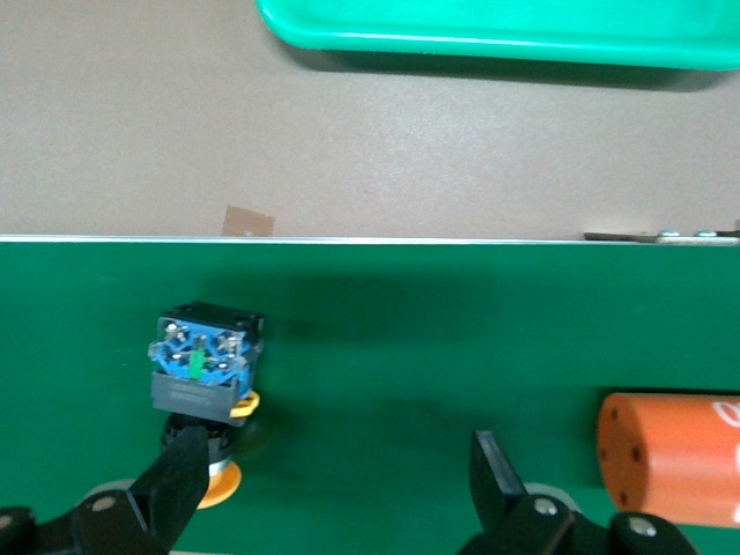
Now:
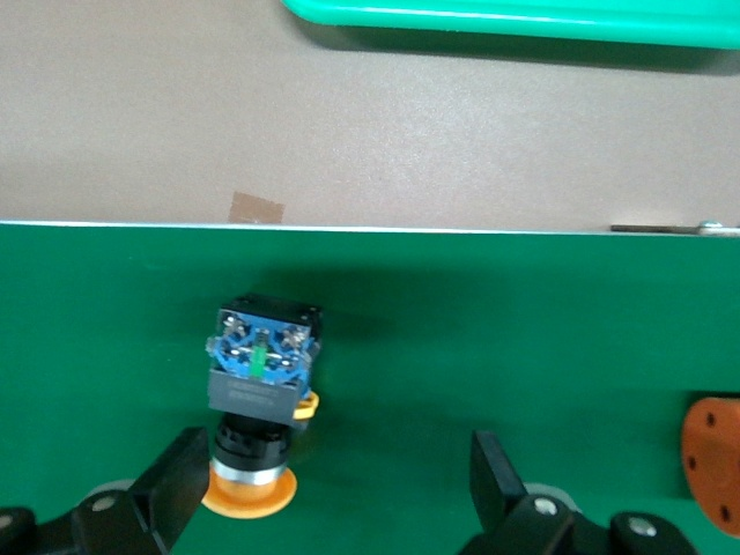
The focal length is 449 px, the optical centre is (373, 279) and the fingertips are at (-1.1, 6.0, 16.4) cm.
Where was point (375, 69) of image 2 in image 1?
[358, 89]
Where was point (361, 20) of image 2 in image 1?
[342, 44]
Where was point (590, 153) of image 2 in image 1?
[562, 165]
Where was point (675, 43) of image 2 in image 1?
[637, 64]
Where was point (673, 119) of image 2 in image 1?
[640, 133]
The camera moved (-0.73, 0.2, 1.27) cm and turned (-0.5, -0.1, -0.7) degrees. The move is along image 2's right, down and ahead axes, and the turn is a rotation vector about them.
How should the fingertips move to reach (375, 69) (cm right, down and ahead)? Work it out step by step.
Match in image 1: (358, 89)
Lens distortion: small
Without the rotation = (358, 89) rotated by (0.5, 0.1, 0.7) degrees = (361, 84)
Shift in y = 84 - 69 = 15 px
Pixels from centre = 84 - 279 = -195 px
Depth = (focal length * move down - pixels from centre * move ahead) / shift = (449 * 0.2 - (-195) * 1.27) / 15 = (89.8 - (-247.65)) / 15 = 337.45 / 15 = 22.5 cm
Right of the camera = (x - centre x) * depth / focal length = (375 - 373) * 22.5 / 449 = 0.1 cm
Down from the camera = (y - centre y) * depth / focal length = (69 - 279) * 22.5 / 449 = -10.5 cm
From the fingertips = (right, down, depth) - fingertips = (0.1, -10.5, 22.5) - (-1.1, 6.0, 16.4) = (1.2, -16.5, 6.1) cm
Between the fingers? no
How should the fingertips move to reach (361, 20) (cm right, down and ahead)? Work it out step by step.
Match in image 1: (342, 44)
Lens distortion: small
Without the rotation = (342, 44) rotated by (0.5, 0.1, 0.7) degrees = (346, 39)
Shift in y = 39 - 20 = 19 px
Pixels from centre = 39 - 279 = -240 px
Depth = (focal length * move down - pixels from centre * move ahead) / shift = (449 * 0.2 - (-240) * 1.27) / 19 = (89.8 - (-304.8)) / 19 = 394.6 / 19 = 20.8 cm
Right of the camera = (x - centre x) * depth / focal length = (361 - 373) * 20.8 / 449 = -0.6 cm
Down from the camera = (y - centre y) * depth / focal length = (20 - 279) * 20.8 / 449 = -12.0 cm
From the fingertips = (right, down, depth) - fingertips = (-0.6, -12.0, 20.8) - (-1.1, 6.0, 16.4) = (0.5, -18.0, 4.4) cm
Between the fingers? no
